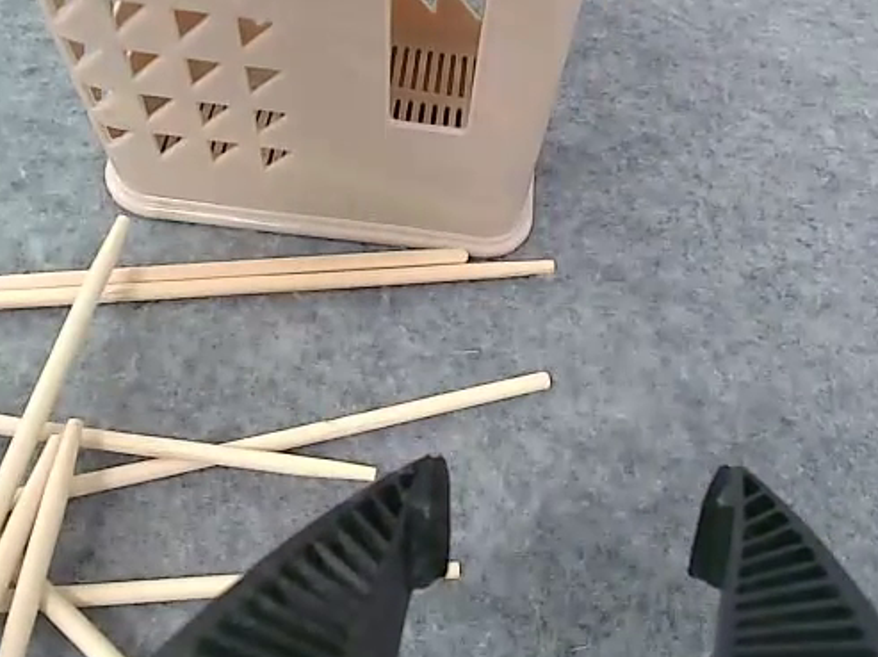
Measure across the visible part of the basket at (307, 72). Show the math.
Physical size ≈ 13.4 cm
Edge pixels: (75, 83), (560, 83)
Apparent size = 560 − 75 = 485 px
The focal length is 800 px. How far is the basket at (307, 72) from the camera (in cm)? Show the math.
Depth = focal length × physical size / apparent size = 800 × 13.4 / 485 = 22.1 cm
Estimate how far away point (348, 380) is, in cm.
24.7
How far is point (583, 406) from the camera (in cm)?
25.4
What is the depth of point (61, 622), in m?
0.20
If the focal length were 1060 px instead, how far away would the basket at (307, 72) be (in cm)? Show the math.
Depth = focal length × physical size / apparent size = 1060 × 13.4 / 485 = 29.3 cm
